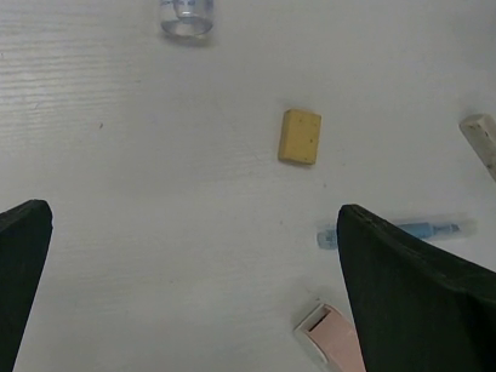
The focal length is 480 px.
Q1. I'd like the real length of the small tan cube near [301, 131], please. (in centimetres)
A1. 3.4

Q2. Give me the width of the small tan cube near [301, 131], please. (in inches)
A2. 0.9

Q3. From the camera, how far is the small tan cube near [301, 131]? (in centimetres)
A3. 30.2

